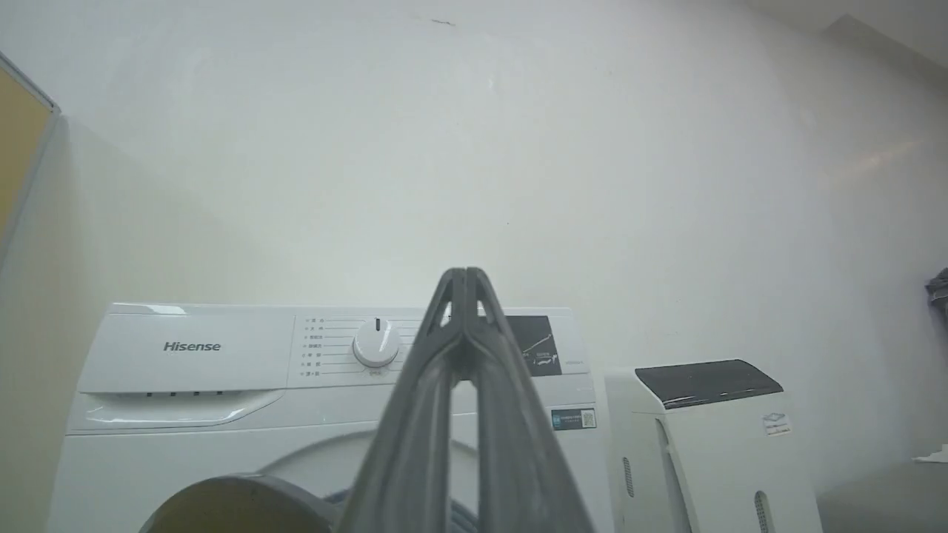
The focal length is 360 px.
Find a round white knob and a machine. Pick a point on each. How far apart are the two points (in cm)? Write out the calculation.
Round white knob: pixel (376, 341), depth ~ 44.5 cm
Machine: pixel (228, 389), depth ~ 40.5 cm
Offset in the image plane ~ 16.7 cm
Depth offset = 44.5 - 40.5 = 4.0 cm
Distance = sqrt(offset in the image plane**2 + depth offset**2) = sqrt(16.7**2 + 4.0**2) = 17.2 cm
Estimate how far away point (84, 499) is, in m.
0.335
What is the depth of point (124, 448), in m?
0.364
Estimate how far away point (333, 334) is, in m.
0.456
